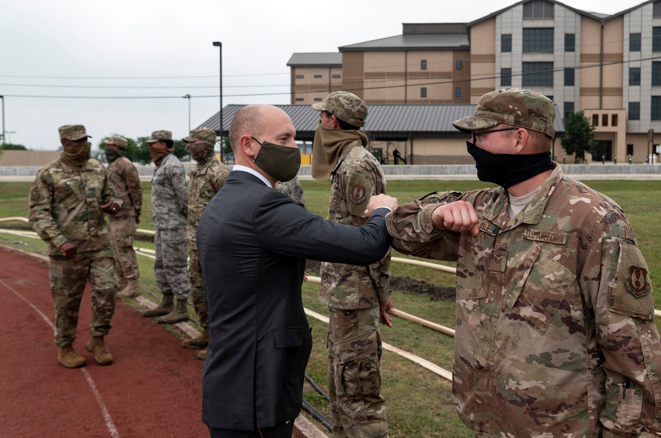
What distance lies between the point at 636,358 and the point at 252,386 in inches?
64.1

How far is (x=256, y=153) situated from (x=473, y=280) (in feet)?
4.08

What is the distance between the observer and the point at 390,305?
181 inches

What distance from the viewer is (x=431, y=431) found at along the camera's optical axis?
4.75m

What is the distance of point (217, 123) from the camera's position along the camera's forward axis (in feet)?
149

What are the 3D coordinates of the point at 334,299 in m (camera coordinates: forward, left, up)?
(4.30, -0.03, -0.60)

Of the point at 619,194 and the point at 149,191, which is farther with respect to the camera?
the point at 149,191

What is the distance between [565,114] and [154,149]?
196 ft

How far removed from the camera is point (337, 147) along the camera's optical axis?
459 centimetres

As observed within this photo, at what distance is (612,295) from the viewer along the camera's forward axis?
2234mm

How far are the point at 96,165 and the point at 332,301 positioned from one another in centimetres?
428

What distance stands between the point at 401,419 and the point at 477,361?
2552mm

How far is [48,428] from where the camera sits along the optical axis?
5.22m

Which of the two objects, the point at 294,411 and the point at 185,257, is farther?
the point at 185,257

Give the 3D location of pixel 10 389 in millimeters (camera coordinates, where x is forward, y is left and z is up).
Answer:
(6141, 3408, -1812)

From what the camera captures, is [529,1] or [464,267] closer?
[464,267]

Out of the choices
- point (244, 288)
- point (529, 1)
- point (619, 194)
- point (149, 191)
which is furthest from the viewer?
point (529, 1)

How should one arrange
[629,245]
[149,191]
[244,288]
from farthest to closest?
[149,191]
[244,288]
[629,245]

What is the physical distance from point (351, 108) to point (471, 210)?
2.09m

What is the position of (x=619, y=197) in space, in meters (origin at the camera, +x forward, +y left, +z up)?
(18.64, -9.34, 0.70)

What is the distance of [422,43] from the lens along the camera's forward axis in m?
70.2

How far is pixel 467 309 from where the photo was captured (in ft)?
9.03

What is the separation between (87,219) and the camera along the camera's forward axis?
22.2 feet
